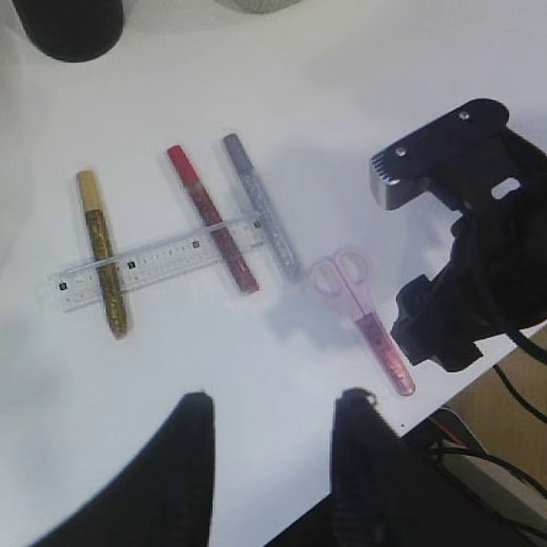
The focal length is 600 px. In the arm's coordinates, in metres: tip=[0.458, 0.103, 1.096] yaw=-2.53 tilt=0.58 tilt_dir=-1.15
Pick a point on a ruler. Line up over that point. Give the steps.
Ruler: pixel (157, 257)
Spot straight below the gripper: (214, 406)
Error right in the image ≈ -0.045 m
Error up in the image ≈ 0.110 m
Image right, in the arm's axes = (cos(yaw), sin(yaw)) = (cos(-2.53), sin(-2.53)) = (-0.819, -0.574)
Image up, in the arm's axes = (-sin(yaw), cos(yaw)) = (0.574, -0.819)
Move = error right * image right + error up * image up = -0.045 * (-0.819, -0.574) + 0.110 * (0.574, -0.819) = (0.100, -0.064) m
New position = tip + move = (0.458, 0.103) + (0.100, -0.064) = (0.558, 0.039) m
Length of the move = sqrt(0.100^2 + (-0.064)^2) = 0.119 m
Lined up before the move (within 0.02 m)? 0.119 >= 0.02, so no
